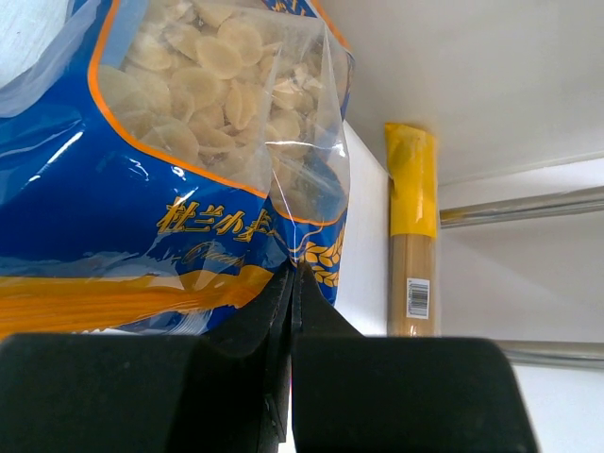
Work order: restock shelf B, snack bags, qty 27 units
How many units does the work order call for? The work order calls for 27 units.
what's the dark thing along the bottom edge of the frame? The black gripper fingers
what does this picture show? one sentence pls A wrist-camera view of a black gripper up against a blue food bag with a clear window, with a slim tan and yellow package off to the right.
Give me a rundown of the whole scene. A blue and orange bag with a clear window showing pale shell-shaped pieces fills the upper left. To its right is a long tan and yellow package with a barcode, next to white surfaces and metal bars. Black gripper fingers come in from the bottom edge.
Which has the lower depth value, the point at (411, 245) or the spot at pixel (332, 199)? spot at pixel (332, 199)
